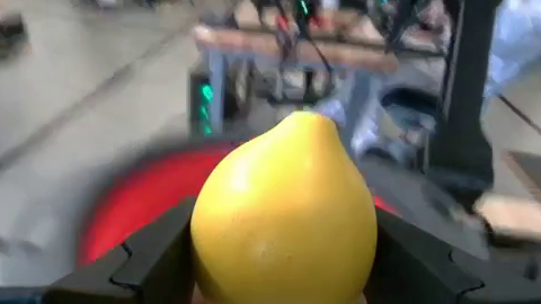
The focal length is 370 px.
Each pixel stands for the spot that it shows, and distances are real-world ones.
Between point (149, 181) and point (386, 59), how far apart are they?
1.376 meters

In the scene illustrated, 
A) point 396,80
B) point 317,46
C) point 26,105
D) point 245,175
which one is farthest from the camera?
point 26,105

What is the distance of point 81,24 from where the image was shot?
439.6 cm

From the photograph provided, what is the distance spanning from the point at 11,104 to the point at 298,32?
2.232m

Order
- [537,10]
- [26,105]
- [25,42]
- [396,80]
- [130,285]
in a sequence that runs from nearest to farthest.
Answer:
[130,285] < [537,10] < [396,80] < [26,105] < [25,42]

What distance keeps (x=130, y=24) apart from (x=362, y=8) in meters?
3.525

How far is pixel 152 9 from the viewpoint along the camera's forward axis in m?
5.342

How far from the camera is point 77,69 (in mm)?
3179

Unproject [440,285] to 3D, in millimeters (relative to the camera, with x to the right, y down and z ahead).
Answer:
(30, 24, 67)

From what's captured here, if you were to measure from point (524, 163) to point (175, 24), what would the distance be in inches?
163.81

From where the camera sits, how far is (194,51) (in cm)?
395.2

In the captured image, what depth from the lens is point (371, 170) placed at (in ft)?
0.817

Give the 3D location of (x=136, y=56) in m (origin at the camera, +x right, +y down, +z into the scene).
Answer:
(-1.357, -0.965, 3.617)

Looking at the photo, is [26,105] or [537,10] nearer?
[537,10]

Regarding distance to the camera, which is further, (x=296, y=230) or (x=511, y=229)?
(x=511, y=229)

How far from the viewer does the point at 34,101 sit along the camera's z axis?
2.558 m

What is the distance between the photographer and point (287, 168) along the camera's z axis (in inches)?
3.21

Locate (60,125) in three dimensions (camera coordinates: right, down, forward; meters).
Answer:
(-1.399, -0.177, 2.321)

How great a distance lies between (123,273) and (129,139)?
2385mm

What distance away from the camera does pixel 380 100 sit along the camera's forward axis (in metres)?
2.059

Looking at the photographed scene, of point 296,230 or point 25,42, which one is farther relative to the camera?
point 25,42

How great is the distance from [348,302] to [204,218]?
0.038 meters

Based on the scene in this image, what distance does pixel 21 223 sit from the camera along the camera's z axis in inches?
60.55
